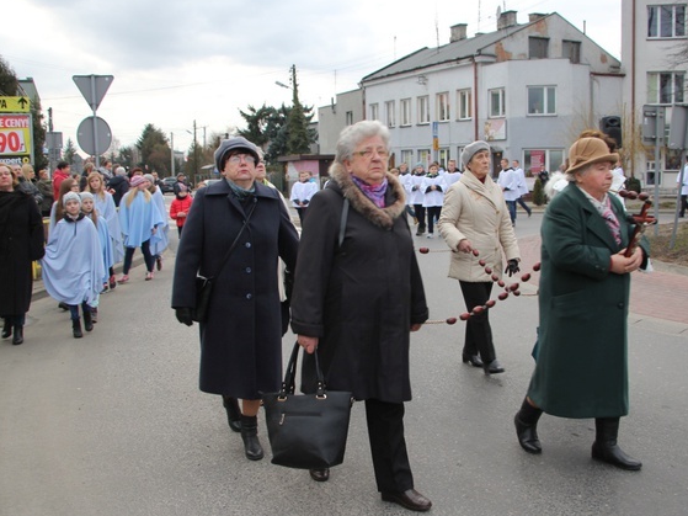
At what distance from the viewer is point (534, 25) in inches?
1741

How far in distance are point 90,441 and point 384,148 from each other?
9.72 ft

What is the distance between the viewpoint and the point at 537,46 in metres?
44.8

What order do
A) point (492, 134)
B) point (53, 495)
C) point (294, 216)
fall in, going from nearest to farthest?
point (53, 495) < point (294, 216) < point (492, 134)

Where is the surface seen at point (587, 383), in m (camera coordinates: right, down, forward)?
(1.38, 0.71, 4.36)

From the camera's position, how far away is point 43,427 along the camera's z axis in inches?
223

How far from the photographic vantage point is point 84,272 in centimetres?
886

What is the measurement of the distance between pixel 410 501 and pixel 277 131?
70094 mm

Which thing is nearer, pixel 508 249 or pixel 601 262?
pixel 601 262

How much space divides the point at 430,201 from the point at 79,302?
12462 mm

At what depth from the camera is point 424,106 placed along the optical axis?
48117 mm

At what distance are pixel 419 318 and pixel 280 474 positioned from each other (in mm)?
1345

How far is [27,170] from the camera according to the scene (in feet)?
43.5

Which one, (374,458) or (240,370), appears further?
(240,370)

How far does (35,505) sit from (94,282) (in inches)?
194

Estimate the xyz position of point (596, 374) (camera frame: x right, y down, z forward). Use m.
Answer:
(1.43, 0.66, 4.36)

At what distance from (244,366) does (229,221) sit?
903 millimetres

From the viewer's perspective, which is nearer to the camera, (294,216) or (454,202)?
(454,202)

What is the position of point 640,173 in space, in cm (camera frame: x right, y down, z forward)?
(1576, -452, 4096)

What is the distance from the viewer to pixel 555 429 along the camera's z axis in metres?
5.26

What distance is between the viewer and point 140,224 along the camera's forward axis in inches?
511

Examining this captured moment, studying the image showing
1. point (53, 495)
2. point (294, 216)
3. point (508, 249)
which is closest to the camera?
point (53, 495)

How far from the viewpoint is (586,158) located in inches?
171
